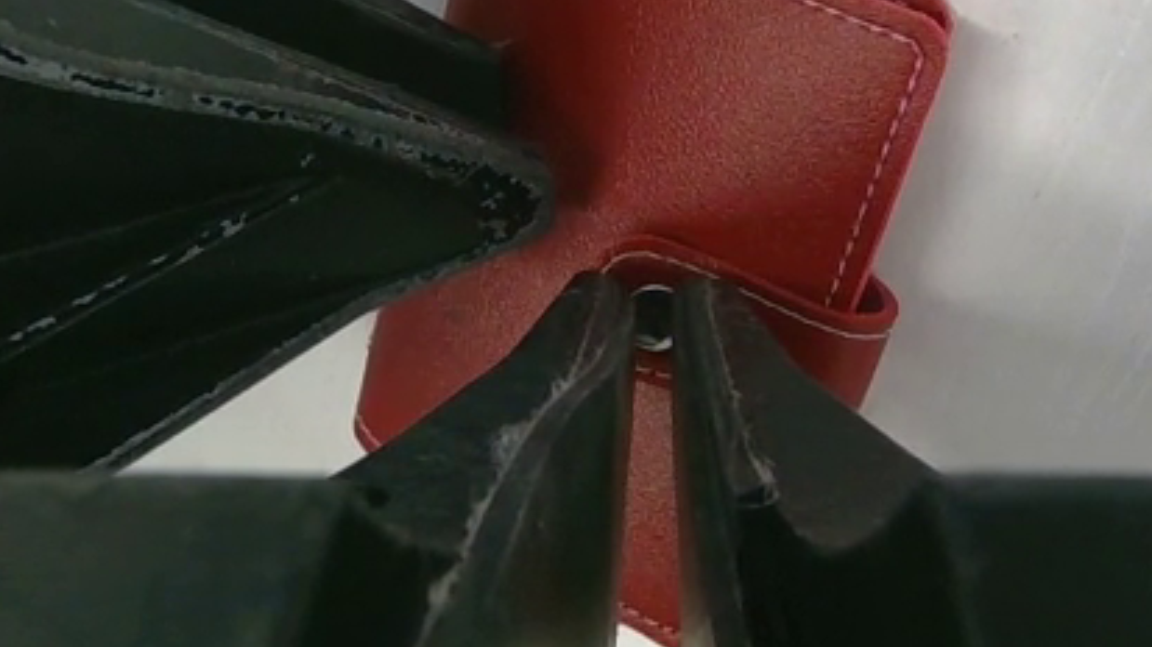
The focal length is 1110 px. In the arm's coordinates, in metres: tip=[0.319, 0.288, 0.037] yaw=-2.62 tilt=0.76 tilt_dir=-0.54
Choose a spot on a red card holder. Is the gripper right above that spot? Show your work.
Red card holder: at (723, 85)
Where the gripper would land: (727, 250)
Gap right in the image ≈ 0.007 m
Gap up in the image ≈ 0.030 m
Image right, in the arm's axes = (cos(yaw), sin(yaw)) = (cos(-2.62), sin(-2.62)) = (-0.867, -0.498)
Image up, in the arm's axes = (-sin(yaw), cos(yaw)) = (0.498, -0.867)
Move = gap right × image right + gap up × image up = 0.007 × (-0.867, -0.498) + 0.030 × (0.498, -0.867) = (0.009, -0.029) m
Goal = tip + move = (0.319, 0.288) + (0.009, -0.029) = (0.328, 0.259) m
Length of the move = √(0.009² + (-0.029)²) = 0.030 m
Lined up (within 0.02 m)? 0.030 ≥ 0.02, so no
